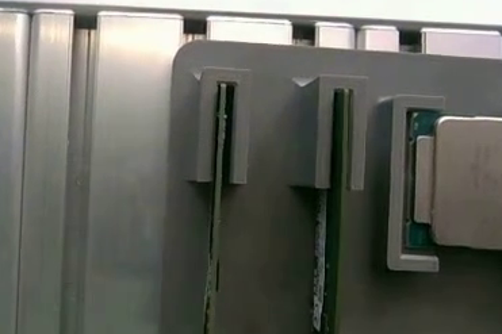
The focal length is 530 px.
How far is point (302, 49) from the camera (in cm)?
18.8
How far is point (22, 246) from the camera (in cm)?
18.7
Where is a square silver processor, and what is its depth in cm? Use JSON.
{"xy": [489, 191], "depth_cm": 17.3}
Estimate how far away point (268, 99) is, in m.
0.19
